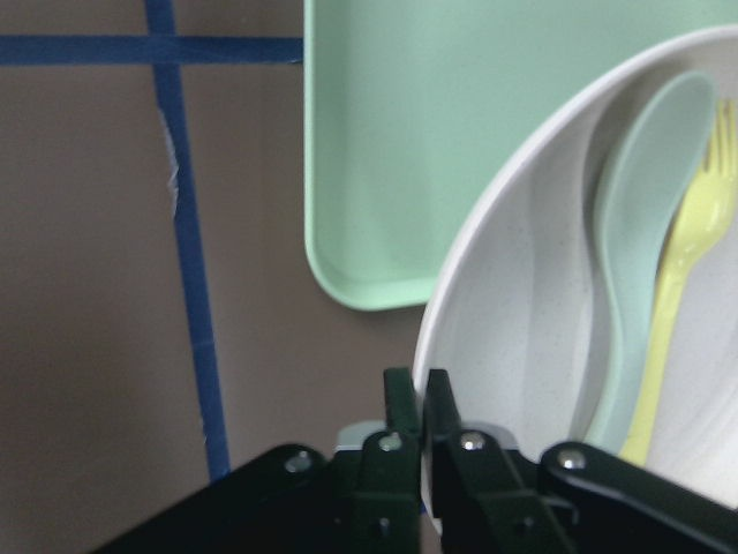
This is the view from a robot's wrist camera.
### Find the depth of the point at (x=221, y=242). Give it in mm.
Close to 233 mm.

### Find the depth of the point at (x=301, y=440). Give it in mm.
Close to 270 mm.

### Find the depth of the point at (x=480, y=300). Give it in mm.
Close to 163 mm.

### Find the depth of the point at (x=661, y=229). Give it in mm.
Close to 183 mm.

### Find the depth of the point at (x=173, y=406). Give it in mm.
Close to 240 mm.

### Find the depth of the point at (x=431, y=412). Give it in mm.
Close to 131 mm.

### If you stretched a string from the point at (x=301, y=440) straight to the point at (x=661, y=229), how long would it be? Give it in mm.
Somewhere around 188 mm.

### Let me know the depth of the point at (x=408, y=481). Give it in mm.
100 mm from the camera.

